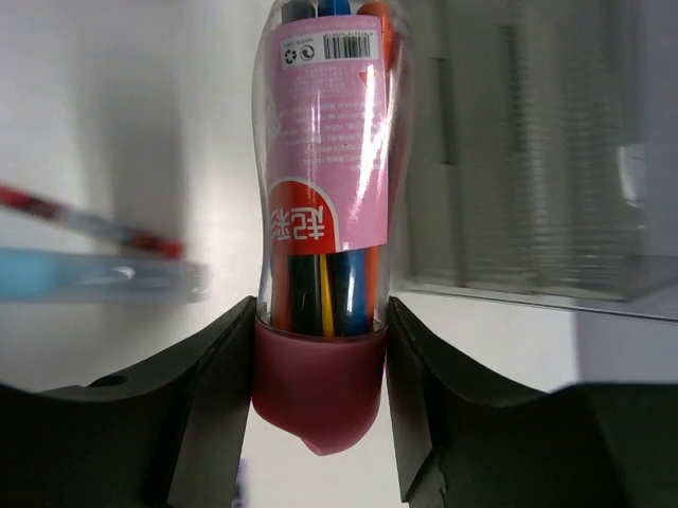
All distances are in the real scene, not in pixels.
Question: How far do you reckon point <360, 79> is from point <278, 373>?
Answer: Close to 0.079 m.

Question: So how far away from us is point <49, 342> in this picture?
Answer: Roughly 0.200 m from the viewpoint.

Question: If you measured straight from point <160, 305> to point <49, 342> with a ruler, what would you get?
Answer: I'd say 0.054 m.

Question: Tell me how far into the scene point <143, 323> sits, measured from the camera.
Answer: Estimated at 0.224 m.

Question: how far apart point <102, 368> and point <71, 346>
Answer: Just about 0.019 m.

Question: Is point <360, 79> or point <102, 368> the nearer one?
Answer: point <360, 79>

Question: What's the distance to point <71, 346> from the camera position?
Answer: It's 0.205 m away.

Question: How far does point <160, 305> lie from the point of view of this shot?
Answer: 0.229 m from the camera.

